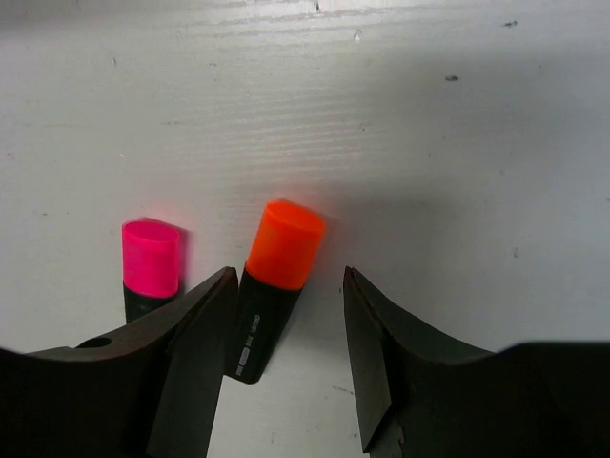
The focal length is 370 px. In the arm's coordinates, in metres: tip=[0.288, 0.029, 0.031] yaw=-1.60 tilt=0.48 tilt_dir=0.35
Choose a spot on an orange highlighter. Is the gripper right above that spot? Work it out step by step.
Orange highlighter: pixel (289, 238)
Where the gripper would land: (292, 270)
Gap right in the picture ≈ 0.000 m
Gap up in the picture ≈ 0.014 m
Picture right, in the arm's axes = (cos(yaw), sin(yaw)) = (cos(-1.60), sin(-1.60)) = (-0.029, -1.000)
Picture up, in the arm's axes = (-sin(yaw), cos(yaw)) = (1.000, -0.029)
Move = gap right × picture right + gap up × picture up = 0.000 × (-0.029, -1.000) + 0.014 × (1.000, -0.029) = (0.014, 0.000) m
Goal = tip + move = (0.288, 0.029) + (0.014, 0.000) = (0.302, 0.029) m
Distance to move = √(0.014² + 0.000²) = 0.014 m
Lined up (within 0.02 m)? 0.014 < 0.02, so yes
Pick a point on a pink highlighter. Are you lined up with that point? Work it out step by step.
Pink highlighter: pixel (151, 242)
Where the gripper would land: (292, 270)
Gap right in the picture ≈ -0.063 m
Gap up in the picture ≈ 0.005 m
Picture right, in the arm's axes = (cos(yaw), sin(yaw)) = (cos(-1.60), sin(-1.60)) = (-0.029, -1.000)
Picture up, in the arm's axes = (-sin(yaw), cos(yaw)) = (1.000, -0.029)
Move = gap right × picture right + gap up × picture up = -0.063 × (-0.029, -1.000) + 0.005 × (1.000, -0.029) = (0.007, 0.063) m
Goal = tip + move = (0.288, 0.029) + (0.007, 0.063) = (0.295, 0.092) m
Distance to move = √(0.007² + 0.063²) = 0.063 m
Lined up (within 0.02 m)? 0.063 ≥ 0.02, so no
